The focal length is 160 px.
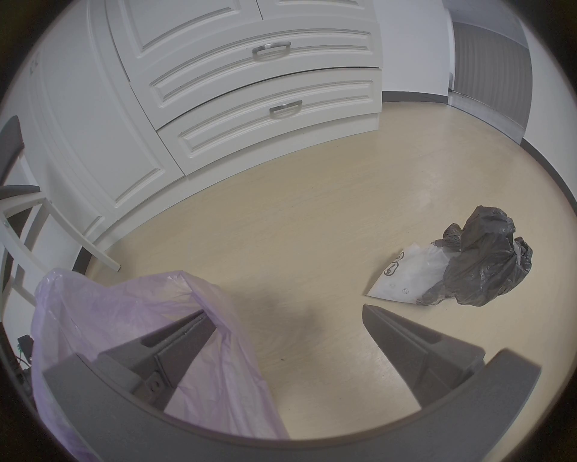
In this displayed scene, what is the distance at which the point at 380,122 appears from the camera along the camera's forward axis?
62.1cm

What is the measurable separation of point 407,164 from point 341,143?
254 mm

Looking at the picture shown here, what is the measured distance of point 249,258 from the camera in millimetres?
304

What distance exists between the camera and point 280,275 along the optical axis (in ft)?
0.88

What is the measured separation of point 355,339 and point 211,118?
61.4cm

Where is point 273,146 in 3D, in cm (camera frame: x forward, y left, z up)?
(51.3, 5.2, 30.2)

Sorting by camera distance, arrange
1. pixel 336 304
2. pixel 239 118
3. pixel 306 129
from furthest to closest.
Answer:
1. pixel 306 129
2. pixel 239 118
3. pixel 336 304

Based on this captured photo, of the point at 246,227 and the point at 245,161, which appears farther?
the point at 245,161

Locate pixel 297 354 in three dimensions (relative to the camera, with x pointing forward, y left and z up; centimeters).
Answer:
(18.4, -1.3, -17.2)

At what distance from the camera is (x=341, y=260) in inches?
10.14

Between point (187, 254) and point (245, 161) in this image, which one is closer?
point (187, 254)

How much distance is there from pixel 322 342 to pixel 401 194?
0.35m

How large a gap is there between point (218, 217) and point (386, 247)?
0.41m

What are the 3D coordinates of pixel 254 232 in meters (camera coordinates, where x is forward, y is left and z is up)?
(0.344, 0.075, -0.003)

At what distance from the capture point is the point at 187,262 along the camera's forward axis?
1.104ft

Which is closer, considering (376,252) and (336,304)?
(336,304)

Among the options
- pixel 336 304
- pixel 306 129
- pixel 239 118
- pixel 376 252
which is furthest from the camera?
pixel 306 129

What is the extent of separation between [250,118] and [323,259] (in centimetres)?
46.0

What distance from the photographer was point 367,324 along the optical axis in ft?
0.28

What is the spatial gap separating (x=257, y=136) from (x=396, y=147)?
49.2 cm

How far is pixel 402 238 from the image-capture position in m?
0.25

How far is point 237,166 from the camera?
1.729 ft

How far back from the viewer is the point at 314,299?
0.23 m
